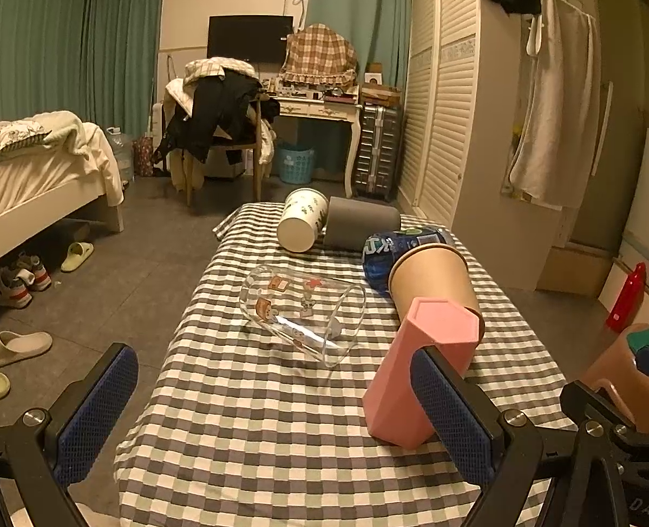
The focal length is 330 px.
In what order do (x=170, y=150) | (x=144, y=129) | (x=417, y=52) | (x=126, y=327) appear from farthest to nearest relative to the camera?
1. (x=144, y=129)
2. (x=417, y=52)
3. (x=170, y=150)
4. (x=126, y=327)

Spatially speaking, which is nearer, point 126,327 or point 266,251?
point 266,251

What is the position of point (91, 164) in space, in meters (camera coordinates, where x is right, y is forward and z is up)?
(-1.015, 1.165, 0.440)

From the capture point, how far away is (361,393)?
25.4 centimetres

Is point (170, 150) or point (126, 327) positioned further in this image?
point (170, 150)

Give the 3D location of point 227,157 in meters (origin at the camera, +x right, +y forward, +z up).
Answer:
(-0.713, 2.326, 0.793)

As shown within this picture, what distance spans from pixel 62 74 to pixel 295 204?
11.192 feet

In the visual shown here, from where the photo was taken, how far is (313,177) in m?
2.779

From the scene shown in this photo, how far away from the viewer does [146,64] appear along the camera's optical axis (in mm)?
2438

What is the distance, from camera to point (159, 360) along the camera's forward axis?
864 mm

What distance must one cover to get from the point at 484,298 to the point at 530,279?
1.404 m

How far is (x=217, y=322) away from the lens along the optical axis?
0.992 ft

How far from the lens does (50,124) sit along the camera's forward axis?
88.0 centimetres

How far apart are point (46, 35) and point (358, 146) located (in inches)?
119.19

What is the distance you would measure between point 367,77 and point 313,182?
1007 mm

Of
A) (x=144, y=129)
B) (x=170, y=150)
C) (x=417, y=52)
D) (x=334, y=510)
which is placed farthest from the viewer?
(x=144, y=129)

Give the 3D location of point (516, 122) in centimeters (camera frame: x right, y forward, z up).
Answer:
(84.3, 115.7, 57.8)

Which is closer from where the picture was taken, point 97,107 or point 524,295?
point 524,295

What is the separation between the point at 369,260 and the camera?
0.393 metres

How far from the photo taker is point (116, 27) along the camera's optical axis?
222.2cm

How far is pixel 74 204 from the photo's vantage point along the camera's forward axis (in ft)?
3.644

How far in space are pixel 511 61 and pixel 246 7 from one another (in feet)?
7.470

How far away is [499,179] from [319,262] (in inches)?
47.31
